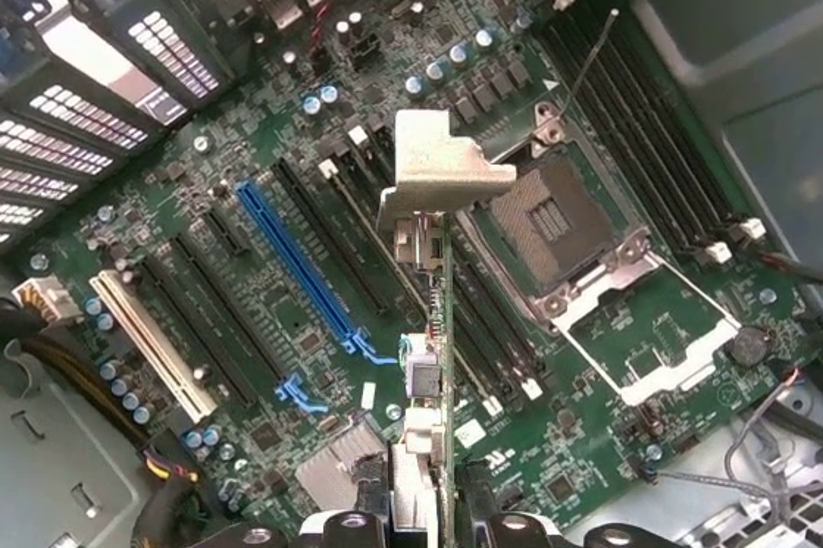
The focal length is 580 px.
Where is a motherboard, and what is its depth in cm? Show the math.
Location: (232, 274)
Opposite edges: (190, 453), (676, 90)
Size in the image = √((676 - 190)² + (453 - 90)²) = 607 px
Physical size ≈ 30.6 cm
Distance from the camera = focal length · physical size / size in the image = 580 · 30.6 / 607 = 29.2 cm
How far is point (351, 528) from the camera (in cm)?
10.8
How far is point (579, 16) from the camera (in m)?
0.281
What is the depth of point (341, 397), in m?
0.296
